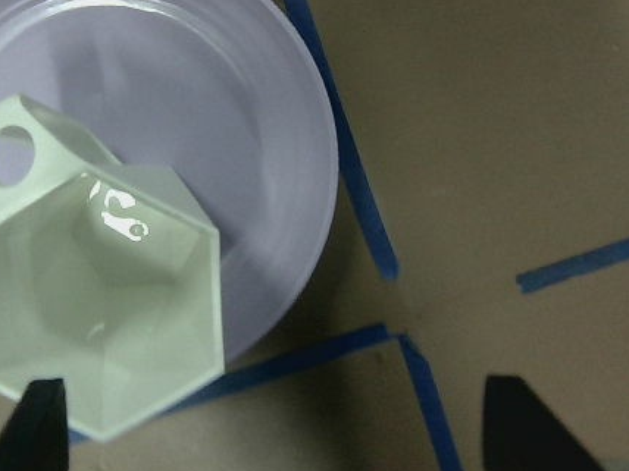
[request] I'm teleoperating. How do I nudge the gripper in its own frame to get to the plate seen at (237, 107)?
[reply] left 0.007 m; up 0.057 m; forward 0.147 m
